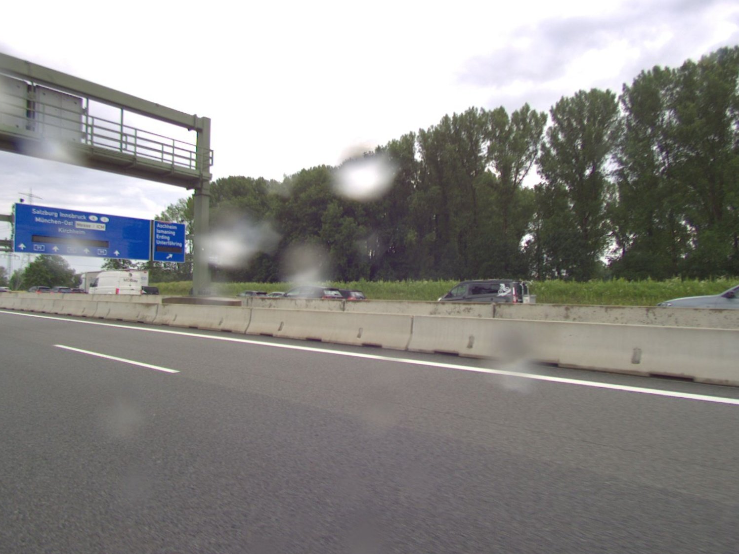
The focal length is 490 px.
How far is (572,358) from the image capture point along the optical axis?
8829 mm

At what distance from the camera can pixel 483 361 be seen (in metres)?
9.72

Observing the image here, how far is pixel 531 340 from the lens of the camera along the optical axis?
9429mm

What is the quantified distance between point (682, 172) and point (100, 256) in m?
82.2

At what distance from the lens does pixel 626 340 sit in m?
8.46

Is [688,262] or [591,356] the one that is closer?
[591,356]

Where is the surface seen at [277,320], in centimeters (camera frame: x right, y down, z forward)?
(-268, 124, 1415)

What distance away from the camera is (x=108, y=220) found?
63.3 m

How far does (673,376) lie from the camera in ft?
26.3

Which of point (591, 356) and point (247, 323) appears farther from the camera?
point (247, 323)

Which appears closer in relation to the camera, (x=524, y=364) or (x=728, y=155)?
(x=524, y=364)

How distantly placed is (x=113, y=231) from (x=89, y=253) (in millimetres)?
4386

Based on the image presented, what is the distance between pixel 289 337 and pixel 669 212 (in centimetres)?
7864

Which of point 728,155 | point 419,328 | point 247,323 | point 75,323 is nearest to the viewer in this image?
point 419,328

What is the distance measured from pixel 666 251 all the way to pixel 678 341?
83.2 metres

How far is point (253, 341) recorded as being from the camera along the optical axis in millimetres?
13343

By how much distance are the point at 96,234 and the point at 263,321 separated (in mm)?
57866

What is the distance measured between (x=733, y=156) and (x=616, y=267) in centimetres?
2053

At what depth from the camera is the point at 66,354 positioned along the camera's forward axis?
10.8 meters

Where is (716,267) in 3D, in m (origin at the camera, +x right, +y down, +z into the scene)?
(49.52, -1.29, 73.39)

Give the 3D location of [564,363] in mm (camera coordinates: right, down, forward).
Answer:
(3470, 1517, 9027)

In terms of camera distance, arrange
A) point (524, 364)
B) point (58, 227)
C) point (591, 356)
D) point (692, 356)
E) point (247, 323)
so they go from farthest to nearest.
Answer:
point (58, 227) > point (247, 323) > point (524, 364) > point (591, 356) > point (692, 356)

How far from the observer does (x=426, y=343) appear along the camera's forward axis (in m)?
10.8
